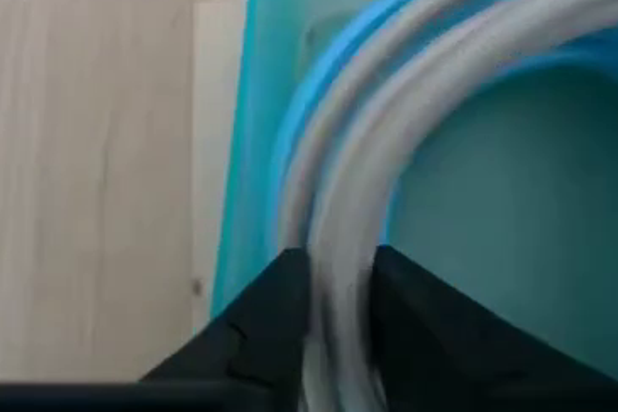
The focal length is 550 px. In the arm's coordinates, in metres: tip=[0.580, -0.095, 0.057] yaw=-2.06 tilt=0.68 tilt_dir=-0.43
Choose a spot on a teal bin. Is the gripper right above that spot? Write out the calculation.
Teal bin: at (535, 212)
Spot straight below the gripper: (333, 268)
Offset right in the picture ≈ 0.054 m
Offset up in the picture ≈ 0.017 m
Picture right, in the arm's axes = (cos(yaw), sin(yaw)) = (cos(-2.06), sin(-2.06)) = (-0.470, -0.883)
Picture up, in the arm's axes = (-sin(yaw), cos(yaw)) = (0.883, -0.470)
Move = offset right × picture right + offset up × picture up = 0.054 × (-0.470, -0.883) + 0.017 × (0.883, -0.470) = (-0.010, -0.056) m
New position = tip + move = (0.580, -0.095) + (-0.010, -0.056) = (0.570, -0.151) m
Distance to move = √((-0.010)² + (-0.056)²) = 0.057 m
Lined up (within 0.02 m)? 0.057 ≥ 0.02, so no
